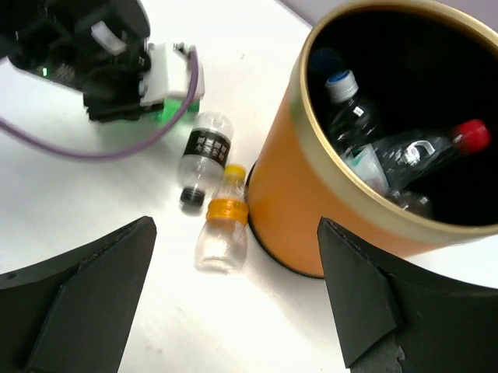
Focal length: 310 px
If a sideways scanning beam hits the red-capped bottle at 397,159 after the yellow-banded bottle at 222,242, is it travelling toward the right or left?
right

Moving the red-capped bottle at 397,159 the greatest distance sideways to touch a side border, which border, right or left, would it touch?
left

